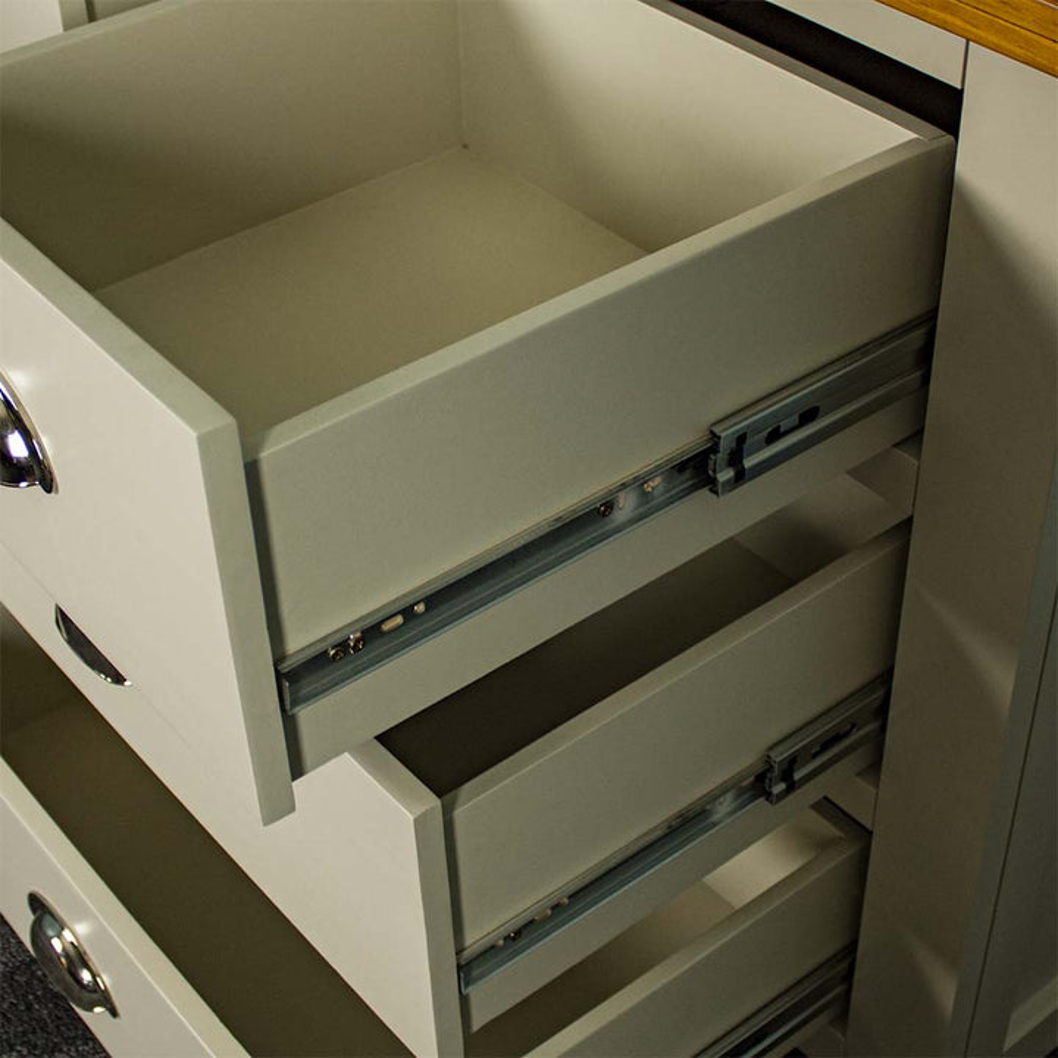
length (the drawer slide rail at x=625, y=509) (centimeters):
35.3
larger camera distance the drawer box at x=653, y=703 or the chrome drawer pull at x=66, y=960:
chrome drawer pull
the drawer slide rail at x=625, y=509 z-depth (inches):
47.8
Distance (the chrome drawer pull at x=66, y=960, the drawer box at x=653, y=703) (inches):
20.7
